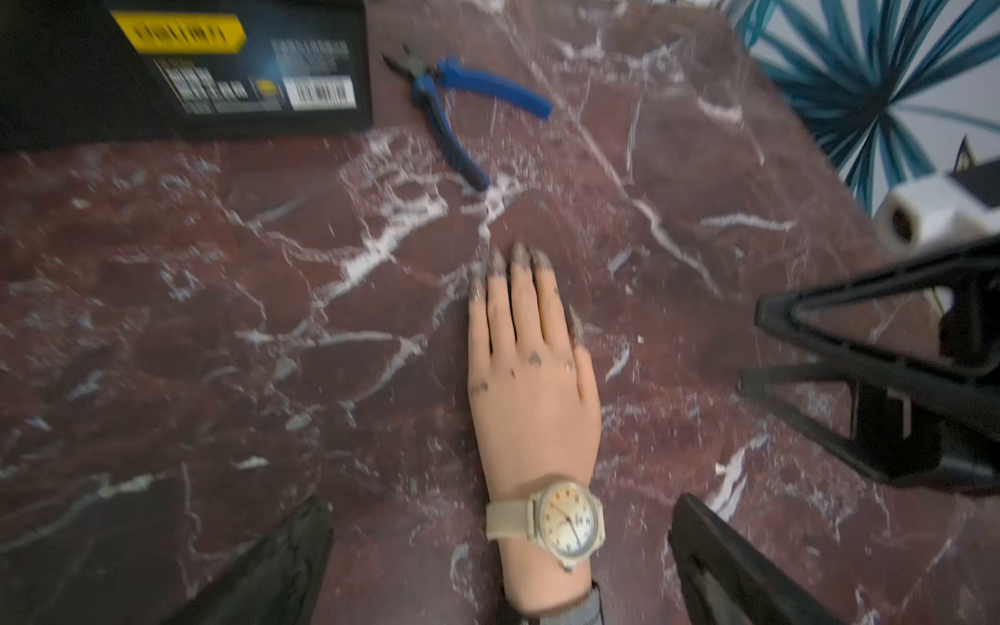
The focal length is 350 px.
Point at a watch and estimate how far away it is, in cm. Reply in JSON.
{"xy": [563, 527], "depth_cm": 16.8}
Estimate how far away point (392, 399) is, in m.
0.219
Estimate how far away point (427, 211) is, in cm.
27.4
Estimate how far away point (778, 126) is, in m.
0.441
